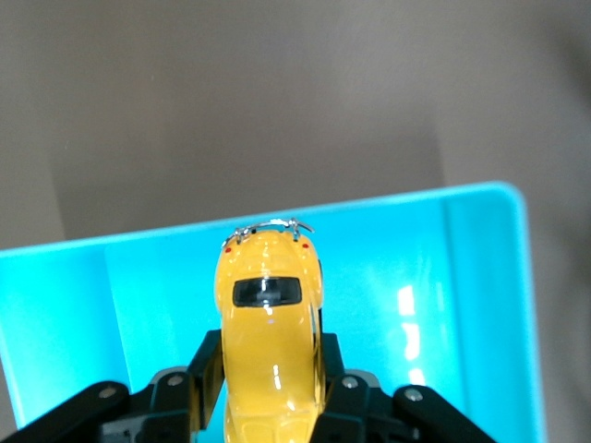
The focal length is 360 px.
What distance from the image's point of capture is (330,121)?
0.282 m

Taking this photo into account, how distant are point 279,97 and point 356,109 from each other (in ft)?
0.205

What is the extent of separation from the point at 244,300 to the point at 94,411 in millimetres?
61

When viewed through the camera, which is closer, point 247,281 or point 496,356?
point 247,281

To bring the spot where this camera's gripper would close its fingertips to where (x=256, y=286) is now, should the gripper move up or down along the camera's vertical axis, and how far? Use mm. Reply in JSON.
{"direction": "up", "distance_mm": 34}

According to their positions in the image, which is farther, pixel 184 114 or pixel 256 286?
pixel 184 114

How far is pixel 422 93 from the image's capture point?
0.888ft

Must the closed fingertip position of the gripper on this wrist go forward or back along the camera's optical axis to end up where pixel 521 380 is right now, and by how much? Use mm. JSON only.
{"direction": "forward", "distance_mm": 32}

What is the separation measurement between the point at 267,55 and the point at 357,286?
20.0 cm

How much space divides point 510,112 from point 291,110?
165 millimetres

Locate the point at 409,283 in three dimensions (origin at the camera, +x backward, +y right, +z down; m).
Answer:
(-0.288, 0.090, 0.049)

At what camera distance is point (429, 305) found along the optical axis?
28.8 cm

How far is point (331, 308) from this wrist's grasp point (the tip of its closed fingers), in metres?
0.141

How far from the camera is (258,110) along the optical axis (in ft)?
0.948

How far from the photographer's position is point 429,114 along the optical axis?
0.272 m

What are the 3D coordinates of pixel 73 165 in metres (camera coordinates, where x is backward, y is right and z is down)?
(-0.317, -0.201, -0.051)

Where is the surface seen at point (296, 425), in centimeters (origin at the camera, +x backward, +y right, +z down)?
(-14.4, 0.0, 8.2)

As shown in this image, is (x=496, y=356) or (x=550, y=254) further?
(x=550, y=254)

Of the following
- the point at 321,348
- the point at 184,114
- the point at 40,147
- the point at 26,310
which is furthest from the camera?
the point at 40,147

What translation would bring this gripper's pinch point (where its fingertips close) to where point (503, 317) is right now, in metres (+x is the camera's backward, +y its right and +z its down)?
(-0.043, 0.131, -0.004)

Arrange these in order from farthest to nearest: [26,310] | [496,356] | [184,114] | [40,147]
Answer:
[40,147], [184,114], [26,310], [496,356]

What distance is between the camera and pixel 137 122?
0.304 metres

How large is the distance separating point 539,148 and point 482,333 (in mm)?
144

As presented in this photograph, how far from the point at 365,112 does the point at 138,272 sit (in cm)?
24.0

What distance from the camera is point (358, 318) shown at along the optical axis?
0.974 ft

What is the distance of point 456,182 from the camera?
10.82 inches

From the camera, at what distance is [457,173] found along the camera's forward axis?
27.4 cm
